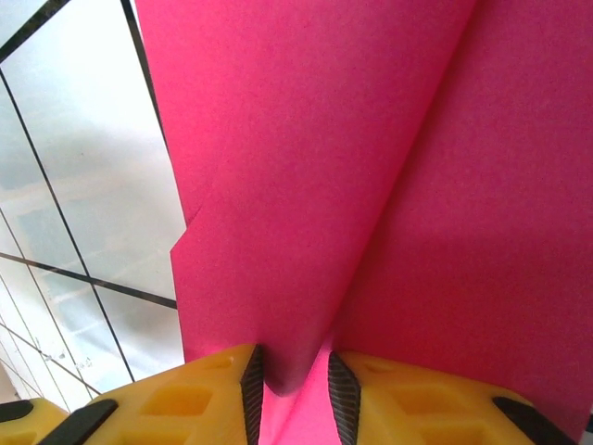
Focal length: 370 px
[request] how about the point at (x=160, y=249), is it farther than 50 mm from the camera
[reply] yes
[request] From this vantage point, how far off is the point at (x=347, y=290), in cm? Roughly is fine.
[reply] about 8 cm
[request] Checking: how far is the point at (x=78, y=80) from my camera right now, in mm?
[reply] about 112 mm
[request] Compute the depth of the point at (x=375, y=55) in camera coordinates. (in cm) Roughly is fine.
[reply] about 6 cm
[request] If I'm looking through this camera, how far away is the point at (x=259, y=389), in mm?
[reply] about 92 mm
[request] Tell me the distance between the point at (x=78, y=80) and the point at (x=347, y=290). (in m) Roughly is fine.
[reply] about 0.10 m
